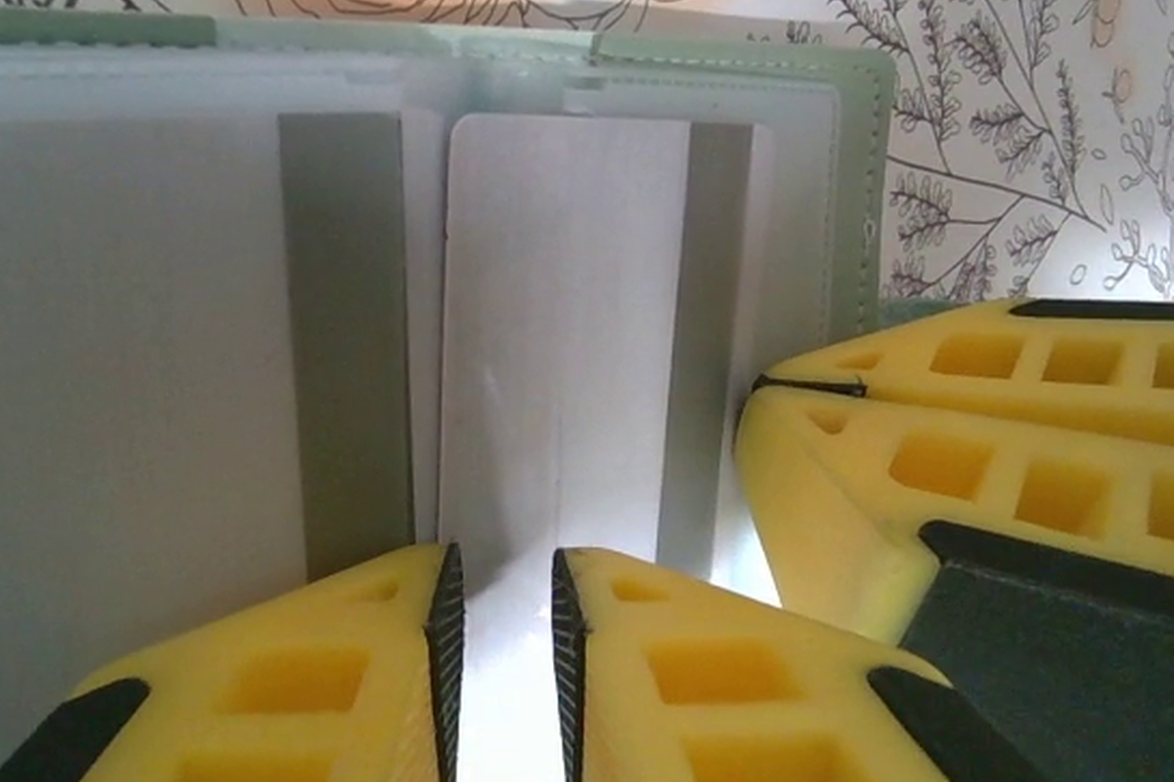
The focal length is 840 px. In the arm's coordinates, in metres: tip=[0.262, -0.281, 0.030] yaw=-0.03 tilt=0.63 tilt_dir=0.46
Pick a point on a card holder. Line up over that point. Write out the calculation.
Card holder: pixel (862, 190)
Going straight down, the gripper lands at: (473, 556)
Gap right in the image ≈ 0.076 m
Gap up in the image ≈ 0.040 m
Image right, in the arm's axes = (cos(yaw), sin(yaw)) = (cos(-0.03), sin(-0.03)) = (1.000, -0.030)
Image up, in the arm's axes = (-sin(yaw), cos(yaw)) = (0.030, 1.000)
Move = gap right × image right + gap up × image up = 0.076 × (1.000, -0.030) + 0.040 × (0.030, 1.000) = (0.077, 0.038) m
Goal = tip + move = (0.262, -0.281) + (0.077, 0.038) = (0.339, -0.243) m
Length of the move = √(0.077² + 0.038²) = 0.086 m
Lined up before moving (within 0.02 m)? 0.086 ≥ 0.02, so no
